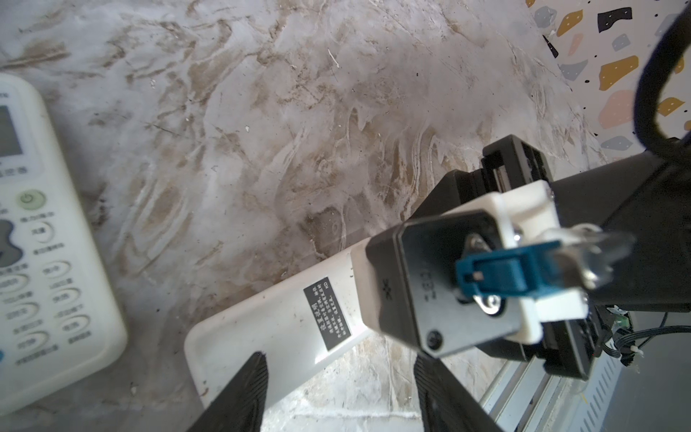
the white remote control at (x=63, y=333) left-right relation to gripper	Left
the white remote control at (x=63, y=333) vert. offset from the tool axis, wrist cam	Up by 0.008 meters
